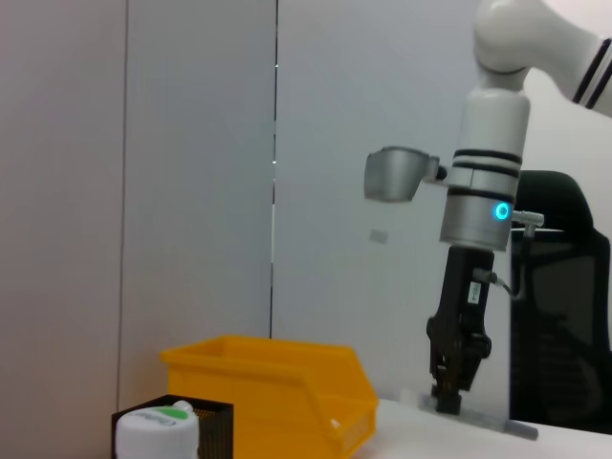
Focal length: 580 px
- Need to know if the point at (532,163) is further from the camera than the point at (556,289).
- Yep.
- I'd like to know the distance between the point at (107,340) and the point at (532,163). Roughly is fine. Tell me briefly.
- approx 2.25 m
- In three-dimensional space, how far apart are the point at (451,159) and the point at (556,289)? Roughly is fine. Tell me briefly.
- Around 1.13 m.
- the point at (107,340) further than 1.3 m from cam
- Nope.
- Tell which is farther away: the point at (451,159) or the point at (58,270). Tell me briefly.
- The more distant is the point at (451,159).
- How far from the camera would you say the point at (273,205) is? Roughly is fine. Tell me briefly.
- 1.04 m, roughly.
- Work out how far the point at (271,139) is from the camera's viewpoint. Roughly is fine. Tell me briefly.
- Maybe 1.03 m.
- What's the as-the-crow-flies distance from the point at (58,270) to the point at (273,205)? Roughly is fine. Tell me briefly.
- My estimate is 0.50 m.
